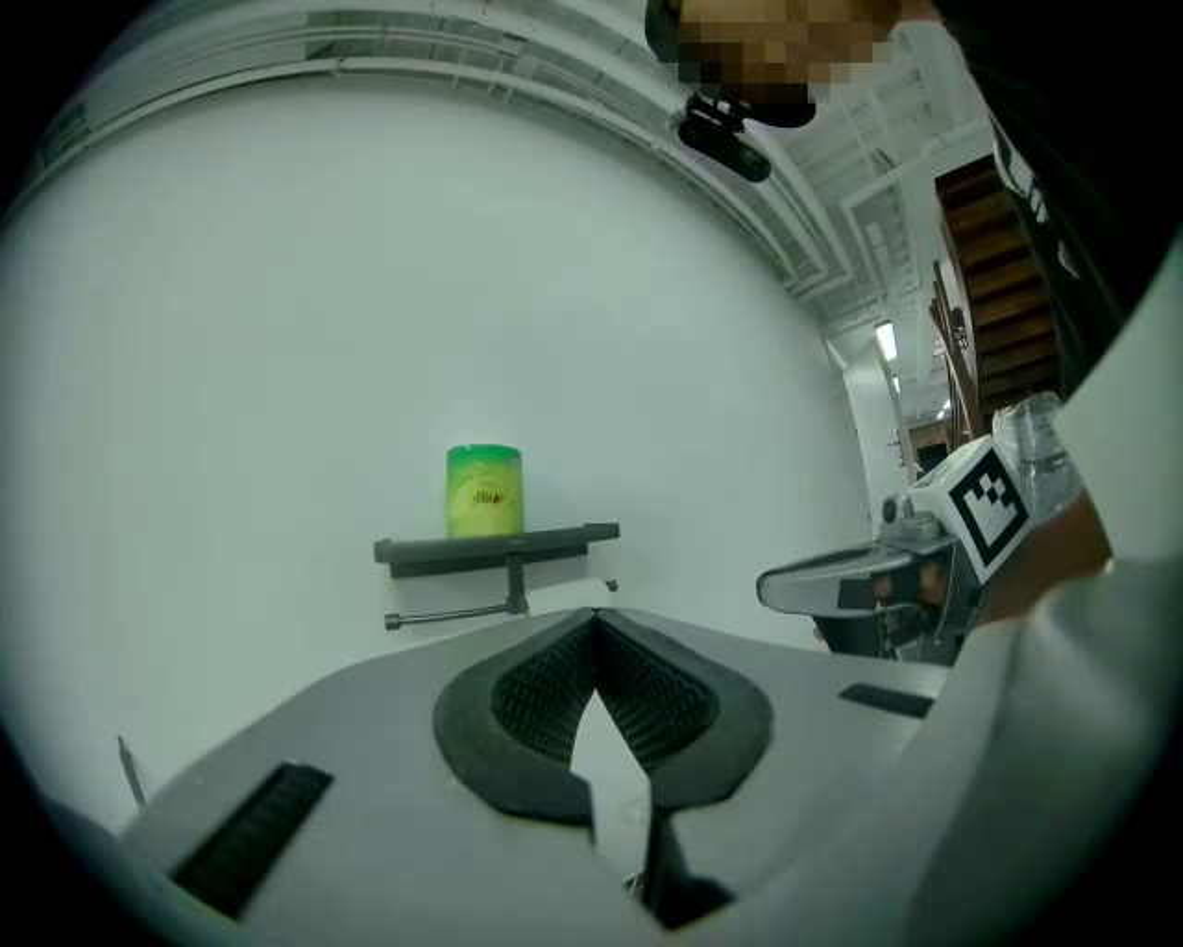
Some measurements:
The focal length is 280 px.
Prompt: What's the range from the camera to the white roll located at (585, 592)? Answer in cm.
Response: 32.6 cm

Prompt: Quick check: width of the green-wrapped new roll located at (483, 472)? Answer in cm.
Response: 8.1 cm

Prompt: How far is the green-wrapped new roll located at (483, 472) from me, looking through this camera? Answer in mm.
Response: 290 mm

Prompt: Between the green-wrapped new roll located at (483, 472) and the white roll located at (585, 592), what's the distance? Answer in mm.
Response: 187 mm

